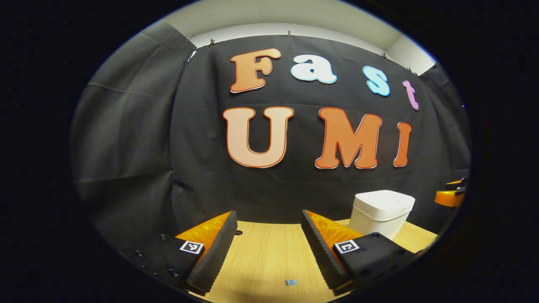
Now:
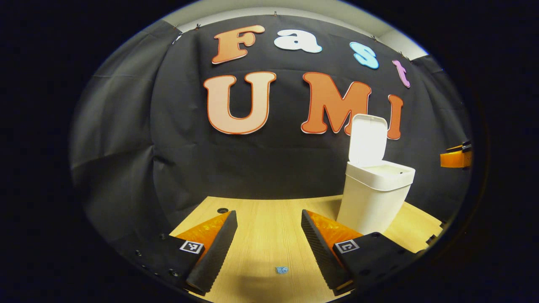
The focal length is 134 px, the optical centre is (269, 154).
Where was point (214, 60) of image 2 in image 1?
[232, 89]
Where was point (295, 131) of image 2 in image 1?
[309, 166]
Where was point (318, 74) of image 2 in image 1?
[333, 109]
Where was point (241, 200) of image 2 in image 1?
[255, 224]
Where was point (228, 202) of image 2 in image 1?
[241, 224]
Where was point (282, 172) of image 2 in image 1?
[295, 202]
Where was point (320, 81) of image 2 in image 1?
[334, 116]
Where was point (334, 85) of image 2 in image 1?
[348, 120]
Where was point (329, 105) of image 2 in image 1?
[341, 141]
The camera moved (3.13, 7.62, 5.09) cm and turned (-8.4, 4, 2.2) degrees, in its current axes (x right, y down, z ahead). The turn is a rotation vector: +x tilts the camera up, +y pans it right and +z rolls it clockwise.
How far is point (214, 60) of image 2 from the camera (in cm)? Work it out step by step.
In image 1: (232, 89)
Lens distortion: too large to triangulate
Depth ≈ 47.2 cm
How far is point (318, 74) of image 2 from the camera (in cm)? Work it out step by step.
In image 1: (333, 109)
Lens distortion: too large to triangulate
Depth ≈ 47.4 cm
